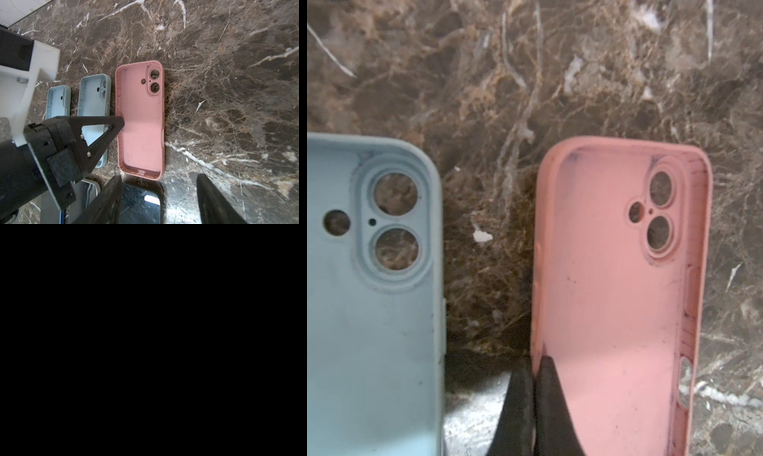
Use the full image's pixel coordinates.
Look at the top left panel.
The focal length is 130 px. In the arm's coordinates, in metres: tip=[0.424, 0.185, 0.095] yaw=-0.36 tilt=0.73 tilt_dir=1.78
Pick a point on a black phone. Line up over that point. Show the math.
Black phone: at (141, 203)
Spot straight below the gripper: (185, 157)
Gap right in the image ≈ -0.063 m
Gap up in the image ≈ -0.063 m
Image right, in the arm's axes = (cos(yaw), sin(yaw)) = (cos(-0.36), sin(-0.36)) = (0.936, -0.352)
Image up, in the arm's axes = (-sin(yaw), cos(yaw)) = (0.352, 0.936)
Move = gap right × image right + gap up × image up = -0.063 × (0.936, -0.352) + (-0.063) × (0.352, 0.936) = (-0.081, -0.037) m
Target = tip + move = (0.424, 0.185) + (-0.081, -0.037) = (0.343, 0.148) m
Distance to move = √((-0.081)² + (-0.037)²) = 0.089 m
Lined up already (within 0.02 m)? 0.089 ≥ 0.02, so no
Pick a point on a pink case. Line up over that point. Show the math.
Pink case: at (141, 123)
Spot straight below the gripper: (185, 157)
Gap right in the image ≈ -0.063 m
Gap up in the image ≈ 0.040 m
Image right, in the arm's axes = (cos(yaw), sin(yaw)) = (cos(-0.36), sin(-0.36)) = (0.936, -0.352)
Image up, in the arm's axes = (-sin(yaw), cos(yaw)) = (0.352, 0.936)
Move = gap right × image right + gap up × image up = -0.063 × (0.936, -0.352) + 0.040 × (0.352, 0.936) = (-0.045, 0.060) m
Target = tip + move = (0.424, 0.185) + (-0.045, 0.060) = (0.379, 0.245) m
Distance to move = √((-0.045)² + 0.060²) = 0.075 m
Lined up already (within 0.02 m)? 0.075 ≥ 0.02, so no
